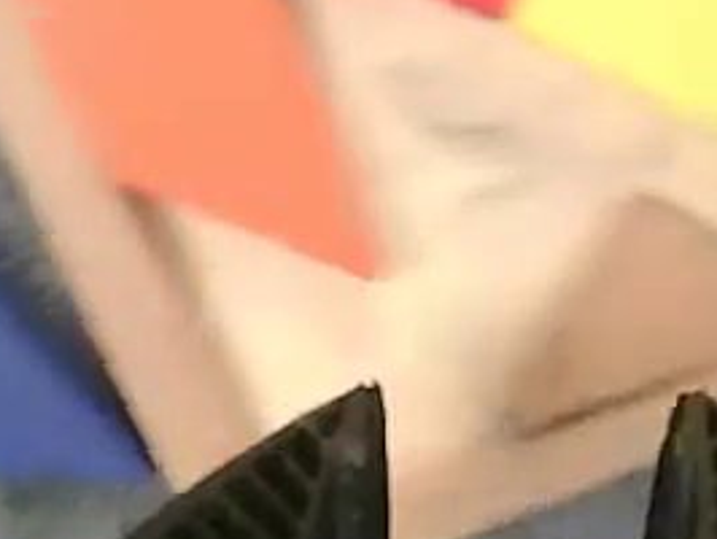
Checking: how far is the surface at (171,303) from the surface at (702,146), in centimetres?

~7.4 centimetres

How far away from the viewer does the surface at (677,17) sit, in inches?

~6.1 inches

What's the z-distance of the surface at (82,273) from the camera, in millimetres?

~154 millimetres

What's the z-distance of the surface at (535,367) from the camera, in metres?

~0.170 metres

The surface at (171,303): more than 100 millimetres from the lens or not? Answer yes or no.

yes

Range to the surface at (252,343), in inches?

~6.5 inches

